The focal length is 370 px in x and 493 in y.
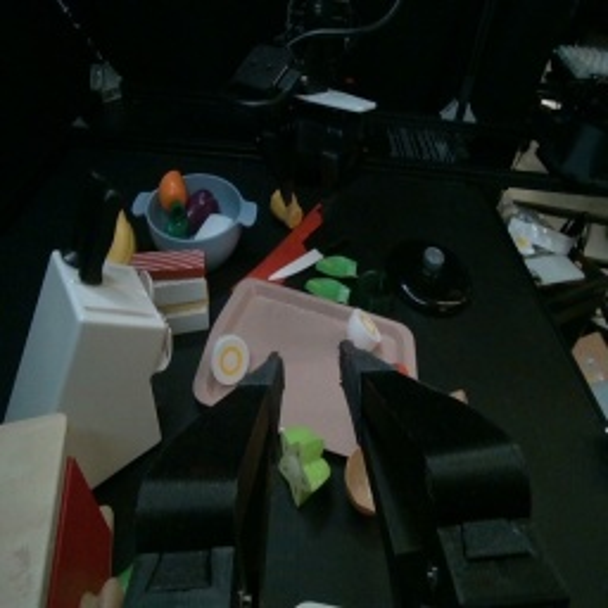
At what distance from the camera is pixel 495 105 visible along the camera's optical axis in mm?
769

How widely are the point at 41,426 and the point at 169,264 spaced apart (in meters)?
0.183

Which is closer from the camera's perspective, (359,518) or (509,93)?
(359,518)

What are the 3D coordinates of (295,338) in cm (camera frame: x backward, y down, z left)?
(-41.9, 2.7, 1.1)

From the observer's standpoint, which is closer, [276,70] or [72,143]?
[276,70]

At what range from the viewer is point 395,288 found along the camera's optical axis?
1.593 ft

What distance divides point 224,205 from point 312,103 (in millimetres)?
224

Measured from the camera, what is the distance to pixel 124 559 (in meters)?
0.280

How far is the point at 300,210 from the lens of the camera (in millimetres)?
543

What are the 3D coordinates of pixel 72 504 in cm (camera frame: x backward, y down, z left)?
(-21.4, 8.6, 13.5)

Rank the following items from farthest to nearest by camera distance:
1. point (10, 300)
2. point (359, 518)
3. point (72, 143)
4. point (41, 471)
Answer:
point (72, 143), point (10, 300), point (359, 518), point (41, 471)

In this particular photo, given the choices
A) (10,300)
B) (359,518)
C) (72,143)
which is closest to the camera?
(359,518)

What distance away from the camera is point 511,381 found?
415 mm

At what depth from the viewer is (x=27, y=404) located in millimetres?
274

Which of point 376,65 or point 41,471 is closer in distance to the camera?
point 41,471

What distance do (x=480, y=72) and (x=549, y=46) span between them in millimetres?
120

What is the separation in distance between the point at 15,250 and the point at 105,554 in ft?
1.236

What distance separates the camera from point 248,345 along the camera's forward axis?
1.338 ft

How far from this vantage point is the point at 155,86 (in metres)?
0.761

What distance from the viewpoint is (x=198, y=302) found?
1.320ft

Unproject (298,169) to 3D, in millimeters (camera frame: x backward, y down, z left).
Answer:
(-370, -102, 7)

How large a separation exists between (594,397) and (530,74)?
54.2 cm

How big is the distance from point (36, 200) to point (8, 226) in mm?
55
